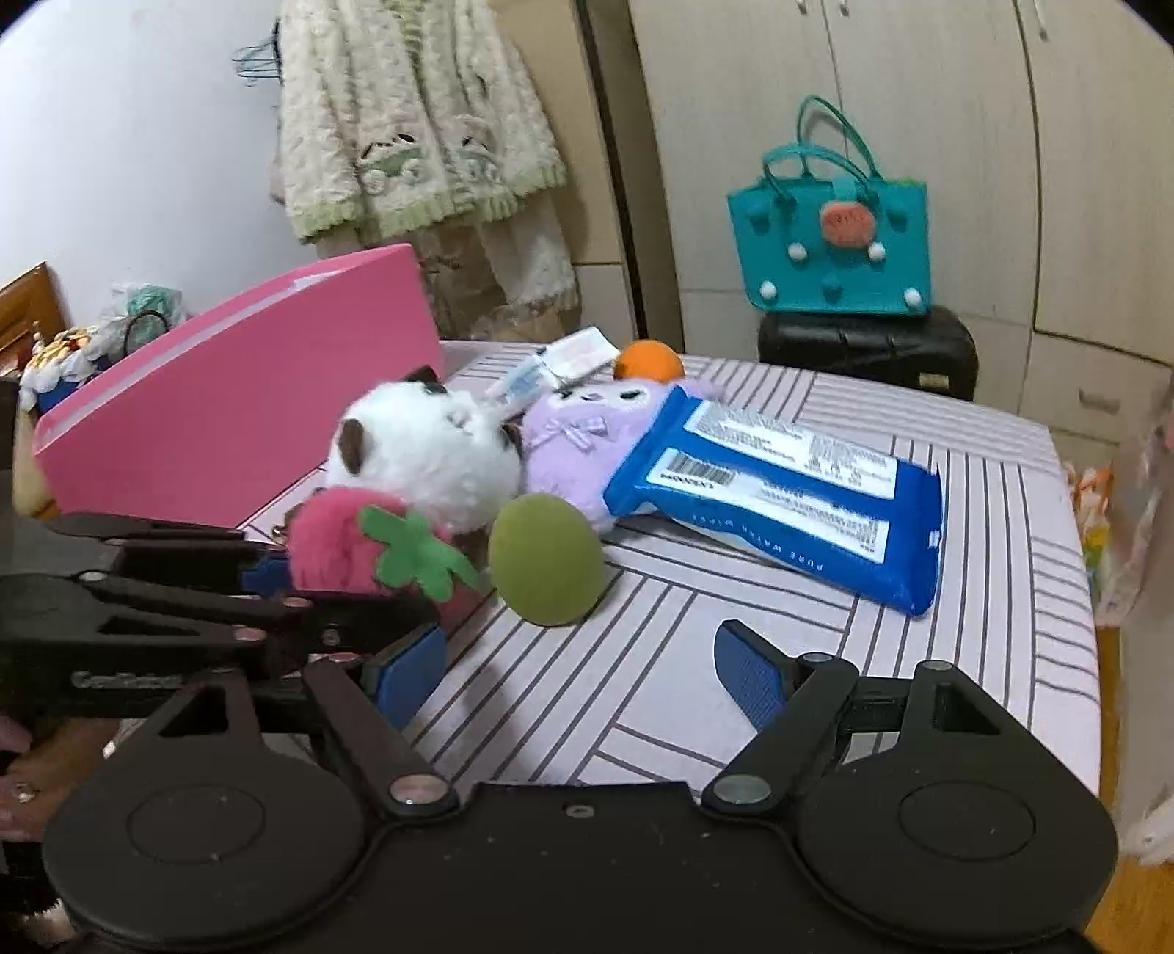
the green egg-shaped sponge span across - 0.037 m
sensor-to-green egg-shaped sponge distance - 0.177 m
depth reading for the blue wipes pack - 0.182 m
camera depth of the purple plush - 0.225 m
